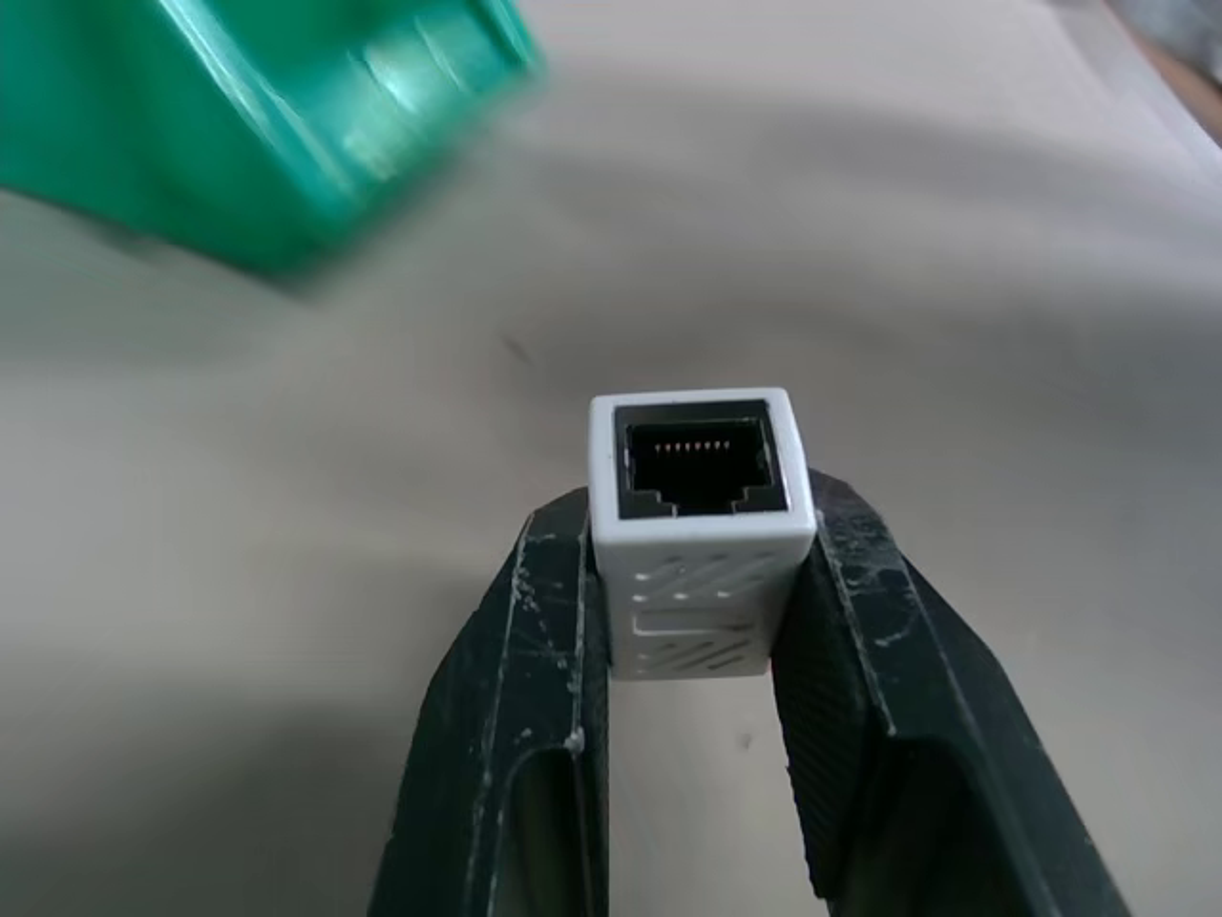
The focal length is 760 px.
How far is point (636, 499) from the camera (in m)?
0.074
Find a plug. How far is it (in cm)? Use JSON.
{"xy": [669, 514], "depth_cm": 7.3}
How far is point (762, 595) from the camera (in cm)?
7.8
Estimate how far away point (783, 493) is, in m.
0.074
